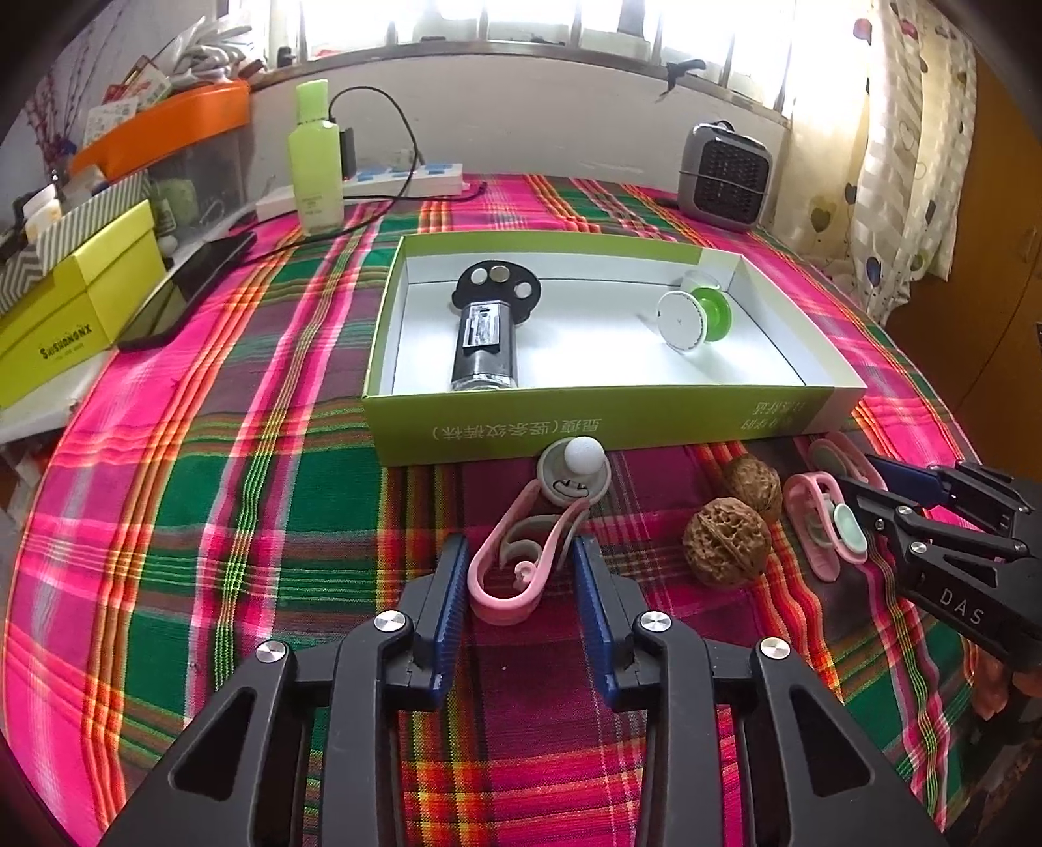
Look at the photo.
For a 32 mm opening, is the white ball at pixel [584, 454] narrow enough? Yes.
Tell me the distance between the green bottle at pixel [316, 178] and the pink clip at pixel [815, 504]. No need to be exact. 421 mm.
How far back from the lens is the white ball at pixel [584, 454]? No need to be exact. 128 mm.
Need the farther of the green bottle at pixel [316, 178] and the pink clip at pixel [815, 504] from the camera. The green bottle.
